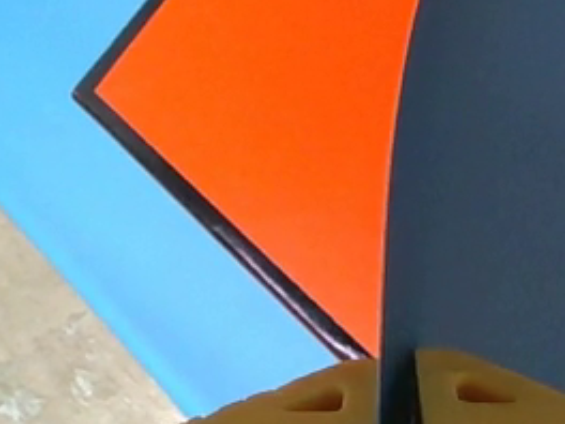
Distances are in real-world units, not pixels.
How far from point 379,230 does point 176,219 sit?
0.371 feet

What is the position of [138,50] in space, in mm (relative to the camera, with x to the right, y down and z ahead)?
(-32, -37, 193)

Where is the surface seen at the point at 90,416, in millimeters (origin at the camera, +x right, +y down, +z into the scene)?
(-55, 59, 270)

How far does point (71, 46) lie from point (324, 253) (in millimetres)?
159

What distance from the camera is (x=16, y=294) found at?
11.29 inches

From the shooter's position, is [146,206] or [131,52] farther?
[146,206]

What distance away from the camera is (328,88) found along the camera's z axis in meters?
0.173

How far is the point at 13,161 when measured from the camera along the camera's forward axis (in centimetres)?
29.4

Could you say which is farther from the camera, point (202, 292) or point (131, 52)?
point (202, 292)

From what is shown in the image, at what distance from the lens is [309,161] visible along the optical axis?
0.173 meters

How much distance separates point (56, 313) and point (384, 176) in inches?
5.87

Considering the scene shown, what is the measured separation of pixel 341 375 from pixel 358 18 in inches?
4.00

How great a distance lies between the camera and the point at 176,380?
259 millimetres

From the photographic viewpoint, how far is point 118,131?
0.634 feet

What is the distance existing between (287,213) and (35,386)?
0.140 metres

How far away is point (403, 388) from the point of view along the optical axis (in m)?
0.086

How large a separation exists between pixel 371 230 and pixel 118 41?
0.076 metres

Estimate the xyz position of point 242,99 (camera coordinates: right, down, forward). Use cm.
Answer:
(-0.8, -2.4, 18.1)

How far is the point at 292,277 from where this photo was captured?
0.562ft

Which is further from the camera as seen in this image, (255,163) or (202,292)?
(202,292)

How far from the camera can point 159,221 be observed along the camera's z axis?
0.268 metres
